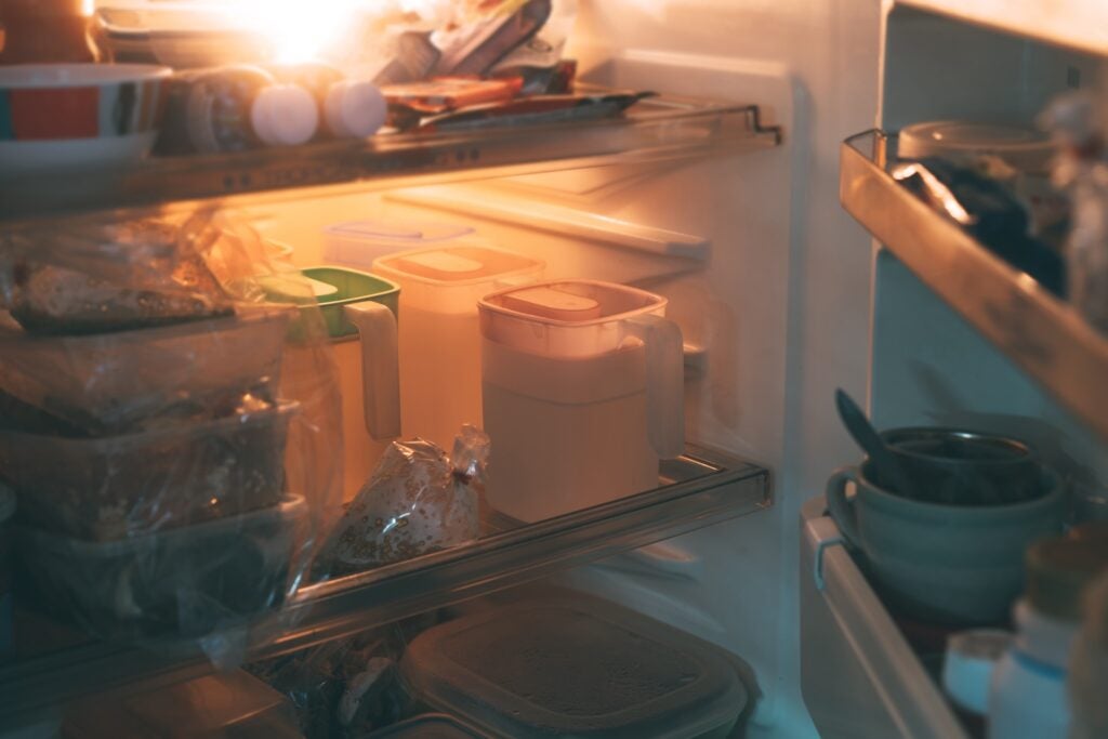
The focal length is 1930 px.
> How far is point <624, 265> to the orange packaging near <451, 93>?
about 0.30 metres
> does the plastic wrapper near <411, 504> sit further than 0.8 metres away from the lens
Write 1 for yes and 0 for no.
1
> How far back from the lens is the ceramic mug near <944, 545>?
about 1.10 metres
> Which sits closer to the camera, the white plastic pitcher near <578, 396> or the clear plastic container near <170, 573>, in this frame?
the clear plastic container
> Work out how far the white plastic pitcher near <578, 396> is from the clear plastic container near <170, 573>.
about 0.38 metres
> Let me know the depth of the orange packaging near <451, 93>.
about 1.41 metres
